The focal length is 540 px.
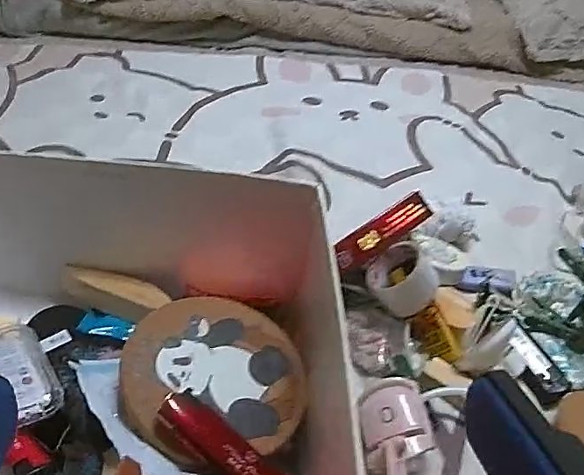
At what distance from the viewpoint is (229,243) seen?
1.113 feet

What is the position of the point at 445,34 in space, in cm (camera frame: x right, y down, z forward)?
(26.2, -33.4, 83.0)

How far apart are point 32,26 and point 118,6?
159 millimetres

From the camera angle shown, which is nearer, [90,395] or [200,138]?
[90,395]

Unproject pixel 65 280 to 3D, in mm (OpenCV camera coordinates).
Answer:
(-152, 29, 340)

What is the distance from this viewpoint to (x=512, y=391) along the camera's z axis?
4.01 inches

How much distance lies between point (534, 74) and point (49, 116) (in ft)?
2.58

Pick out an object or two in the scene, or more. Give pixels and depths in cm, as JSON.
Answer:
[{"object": "panda coaster", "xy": [210, 374], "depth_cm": 26.5}, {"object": "red case", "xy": [232, 460], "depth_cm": 22.7}, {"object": "white box", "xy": [334, 322], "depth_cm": 24.1}]

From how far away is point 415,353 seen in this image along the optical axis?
0.36 metres

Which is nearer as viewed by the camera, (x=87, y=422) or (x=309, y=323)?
(x=87, y=422)

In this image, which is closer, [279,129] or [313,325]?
[313,325]

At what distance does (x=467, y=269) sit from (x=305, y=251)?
0.545 ft

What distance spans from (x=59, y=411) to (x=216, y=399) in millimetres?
83

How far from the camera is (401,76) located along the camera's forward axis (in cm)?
75.1

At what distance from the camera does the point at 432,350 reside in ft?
1.18

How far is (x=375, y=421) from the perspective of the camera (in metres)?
0.30

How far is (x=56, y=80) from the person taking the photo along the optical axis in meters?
0.65

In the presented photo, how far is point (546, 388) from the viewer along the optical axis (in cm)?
33.2
